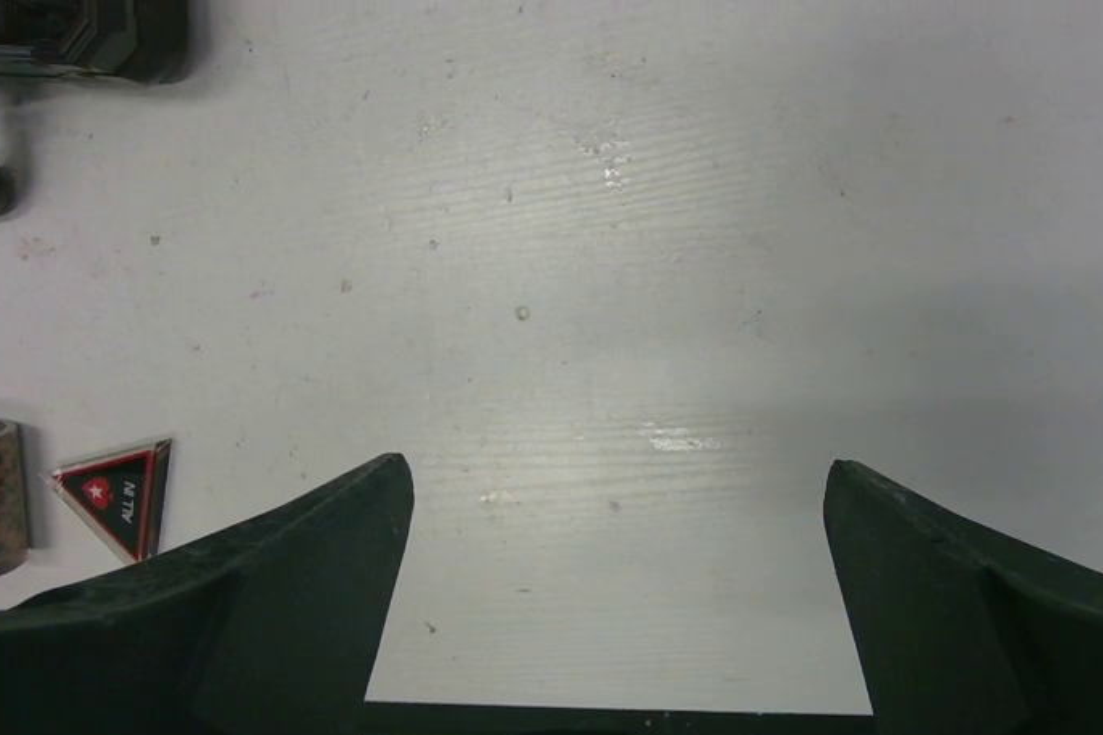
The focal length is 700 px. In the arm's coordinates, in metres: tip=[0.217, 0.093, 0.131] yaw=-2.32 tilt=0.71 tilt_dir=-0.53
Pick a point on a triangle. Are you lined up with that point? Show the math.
Triangle: pixel (111, 486)
Going straight down, the gripper lands at: (682, 375)
Offset right in the image ≈ -0.267 m
Offset up in the image ≈ -0.060 m
Image right, in the arm's axes = (cos(yaw), sin(yaw)) = (cos(-2.32), sin(-2.32)) = (-0.681, -0.732)
Image up, in the arm's axes = (-sin(yaw), cos(yaw)) = (0.732, -0.681)
Move = offset right × image right + offset up × image up = -0.267 × (-0.681, -0.732) + (-0.060) × (0.732, -0.681) = (0.138, 0.236) m
New position = tip + move = (0.217, 0.093) + (0.138, 0.236) = (0.355, 0.329) m
Distance to move = √(0.138² + 0.236²) = 0.273 m
Lined up (within 0.02 m)? 0.273 ≥ 0.02, so no
